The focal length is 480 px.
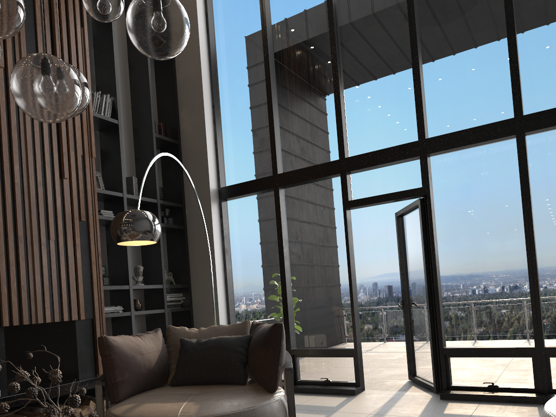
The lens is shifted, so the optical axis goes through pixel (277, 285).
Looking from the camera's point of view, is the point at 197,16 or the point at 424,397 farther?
the point at 197,16

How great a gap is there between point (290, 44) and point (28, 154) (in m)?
3.19

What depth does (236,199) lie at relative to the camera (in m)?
6.01

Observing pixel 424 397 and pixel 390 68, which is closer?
pixel 424 397

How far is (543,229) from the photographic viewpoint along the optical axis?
13.9 ft

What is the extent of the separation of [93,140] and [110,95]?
89 centimetres

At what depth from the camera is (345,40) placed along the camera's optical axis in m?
5.20

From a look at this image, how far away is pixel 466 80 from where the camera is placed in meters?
4.55

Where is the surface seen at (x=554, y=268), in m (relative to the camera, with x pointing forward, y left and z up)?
(4.19, -2.44, 0.15)

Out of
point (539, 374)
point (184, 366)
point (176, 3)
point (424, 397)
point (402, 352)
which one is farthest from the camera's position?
point (402, 352)

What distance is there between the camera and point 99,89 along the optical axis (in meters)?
5.44

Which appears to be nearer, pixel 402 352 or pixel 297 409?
pixel 297 409

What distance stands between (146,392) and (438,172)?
3412mm

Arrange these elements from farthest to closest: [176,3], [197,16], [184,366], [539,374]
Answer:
[197,16]
[539,374]
[184,366]
[176,3]

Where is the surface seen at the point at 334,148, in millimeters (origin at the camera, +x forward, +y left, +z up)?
(5287, -631, 1528)

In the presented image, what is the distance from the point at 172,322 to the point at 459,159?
154 inches

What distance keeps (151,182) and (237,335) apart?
259 centimetres

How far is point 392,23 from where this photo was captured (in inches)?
194

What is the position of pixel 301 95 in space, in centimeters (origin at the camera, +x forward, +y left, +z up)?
(549, -27, 220)

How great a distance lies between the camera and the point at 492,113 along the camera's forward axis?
443cm

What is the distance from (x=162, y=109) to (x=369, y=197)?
3111 mm

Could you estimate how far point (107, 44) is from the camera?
17.6ft

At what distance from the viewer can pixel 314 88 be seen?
5.41 metres
